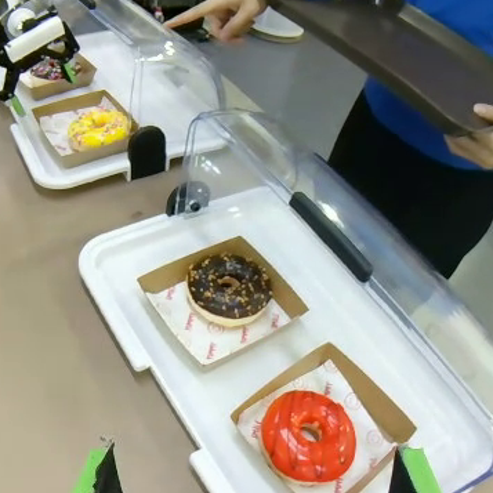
viewer distance to the red donut @ (307, 431): 455 mm
width of the chocolate donut @ (227, 286): 89 mm
distance from camera to the chocolate donut @ (227, 286): 540 mm
